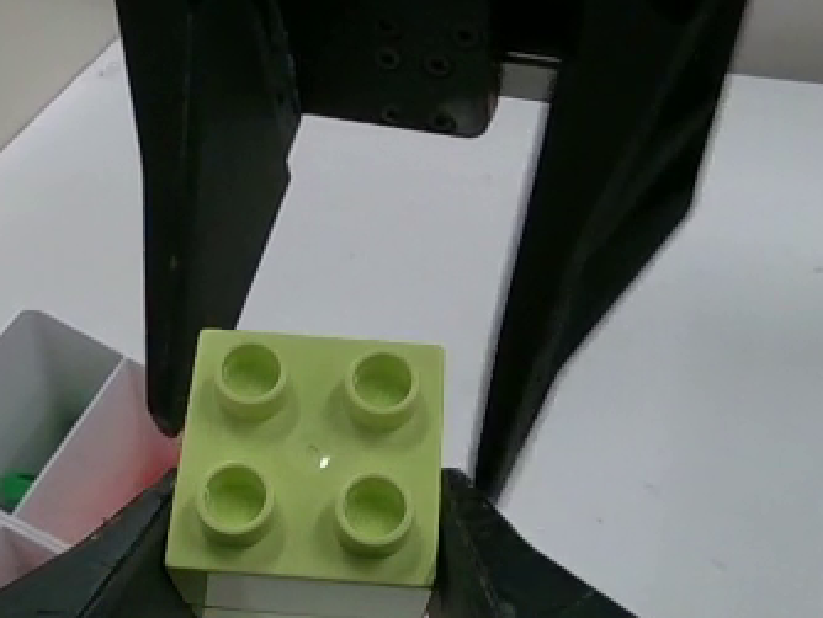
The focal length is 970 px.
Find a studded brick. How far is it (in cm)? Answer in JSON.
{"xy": [309, 481], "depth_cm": 11.4}
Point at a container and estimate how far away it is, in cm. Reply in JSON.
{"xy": [23, 429], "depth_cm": 44.9}
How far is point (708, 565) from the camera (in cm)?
46.8
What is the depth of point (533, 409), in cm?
14.6
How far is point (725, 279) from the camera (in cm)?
60.2
